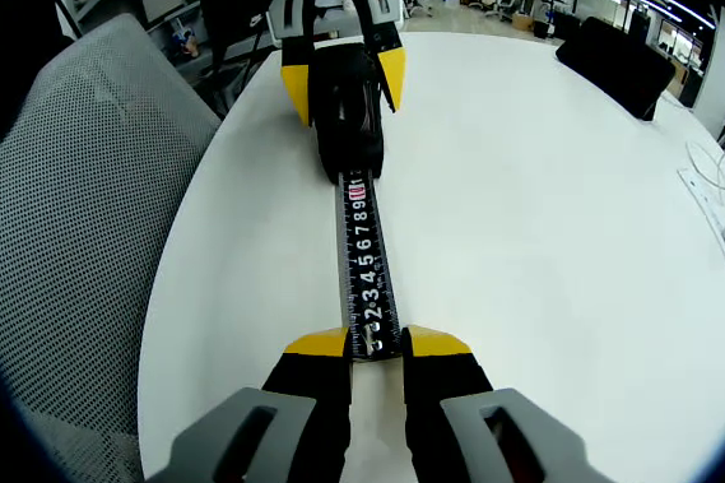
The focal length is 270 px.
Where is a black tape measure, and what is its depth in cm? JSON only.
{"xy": [375, 331], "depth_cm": 11.8}
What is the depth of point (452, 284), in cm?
13.8
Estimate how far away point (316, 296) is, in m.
0.14
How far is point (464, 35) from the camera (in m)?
0.45
